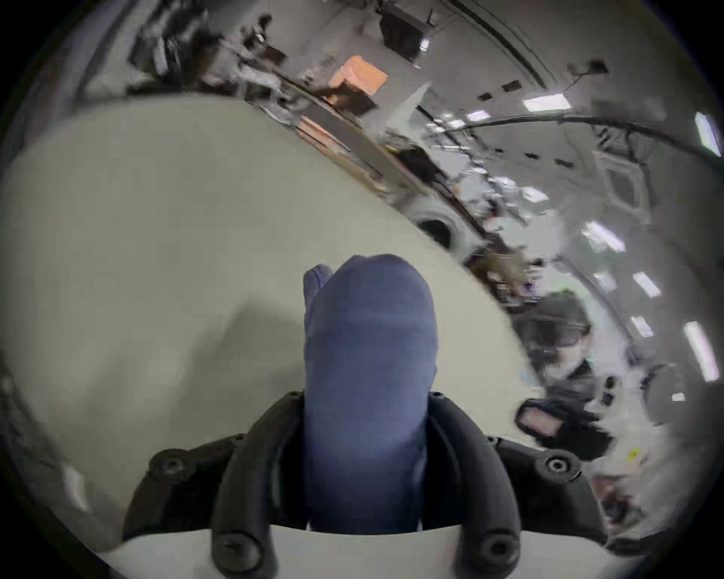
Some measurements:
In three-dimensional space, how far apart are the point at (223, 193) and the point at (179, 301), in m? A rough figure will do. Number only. 0.20
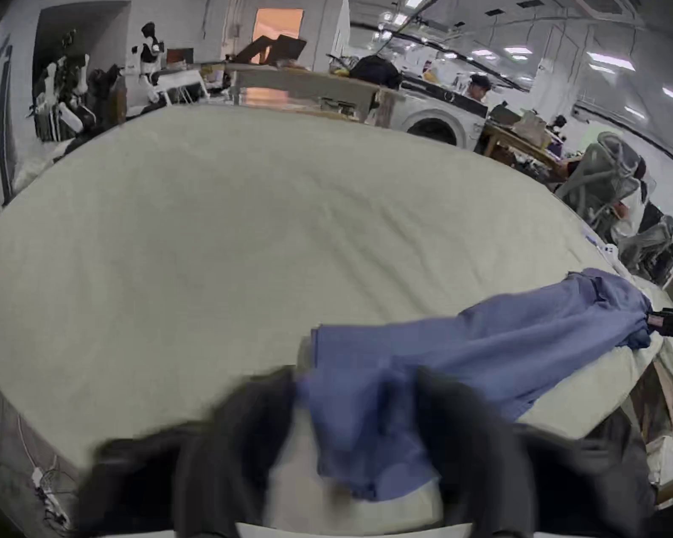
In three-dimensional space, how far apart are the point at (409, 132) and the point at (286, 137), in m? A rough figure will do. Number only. 1.06
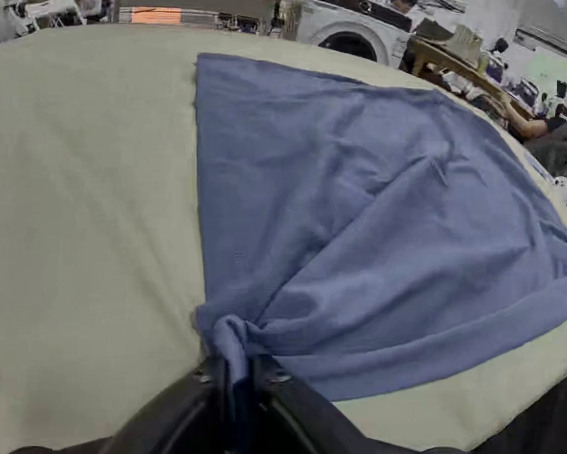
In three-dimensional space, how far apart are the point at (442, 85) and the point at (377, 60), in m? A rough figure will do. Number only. 0.83
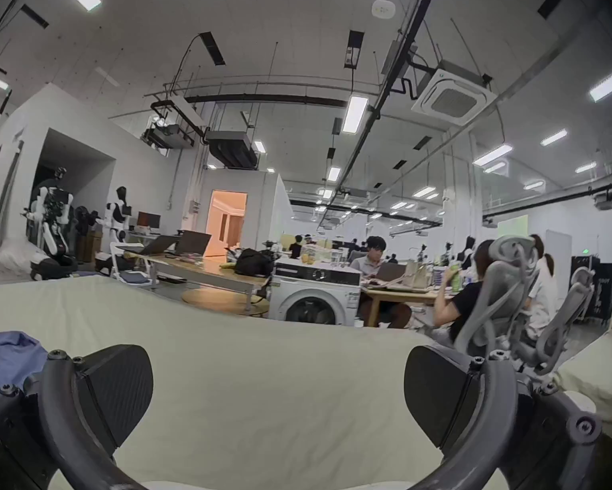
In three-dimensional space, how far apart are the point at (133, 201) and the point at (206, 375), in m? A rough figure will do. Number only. 5.63
